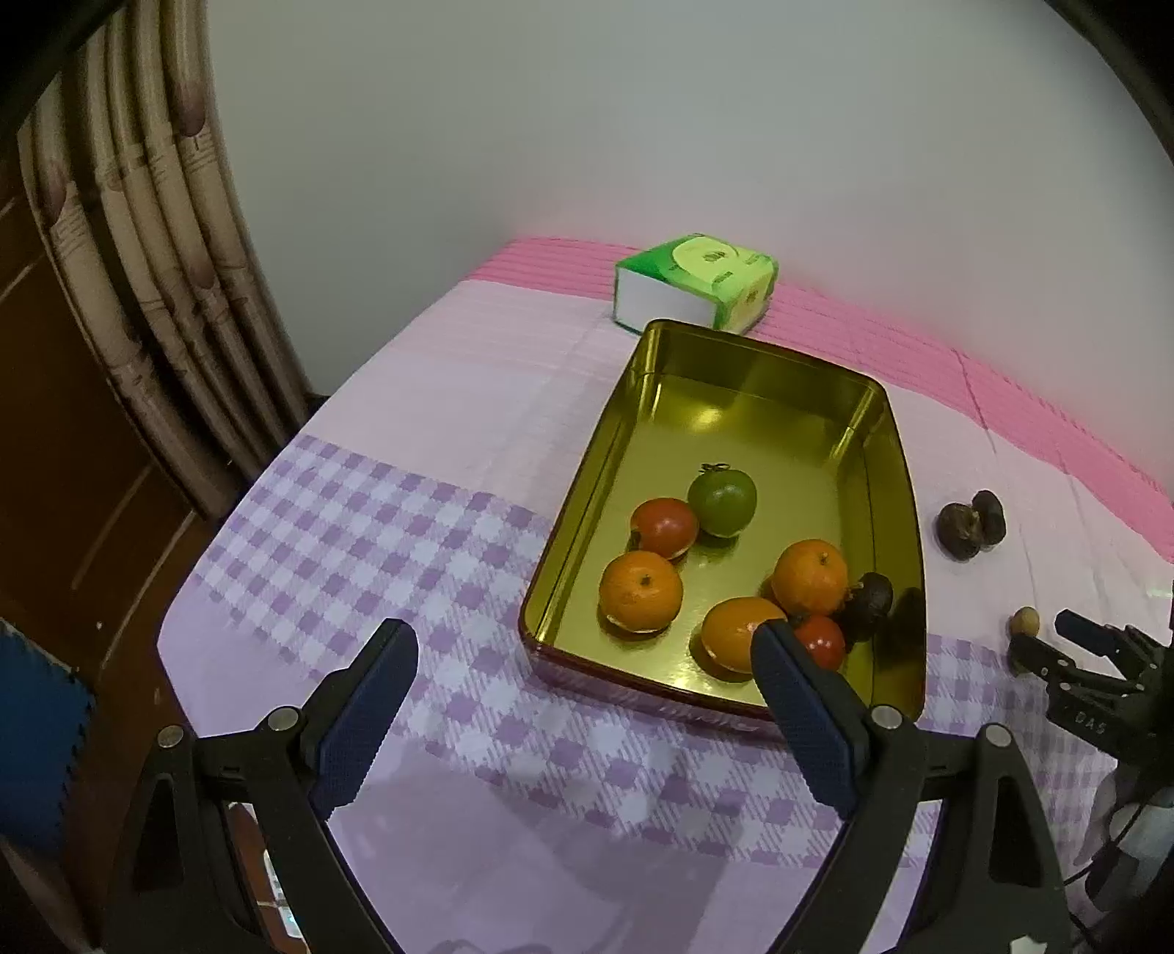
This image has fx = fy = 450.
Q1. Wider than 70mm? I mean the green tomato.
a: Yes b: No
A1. b

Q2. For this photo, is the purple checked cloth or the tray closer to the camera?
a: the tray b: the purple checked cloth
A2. b

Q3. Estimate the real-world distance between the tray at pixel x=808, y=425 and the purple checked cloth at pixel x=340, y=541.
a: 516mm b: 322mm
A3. b

